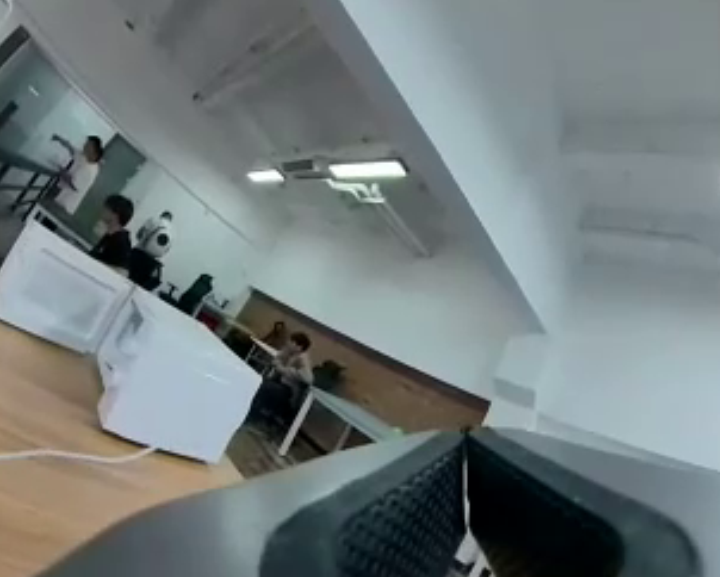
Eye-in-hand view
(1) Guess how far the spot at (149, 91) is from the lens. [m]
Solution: Its depth is about 5.65 m.
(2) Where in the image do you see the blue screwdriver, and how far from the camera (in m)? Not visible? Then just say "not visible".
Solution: not visible
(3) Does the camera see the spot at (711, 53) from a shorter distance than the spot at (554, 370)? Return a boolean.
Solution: True
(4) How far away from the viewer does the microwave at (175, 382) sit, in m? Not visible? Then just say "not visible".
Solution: Around 0.78 m.
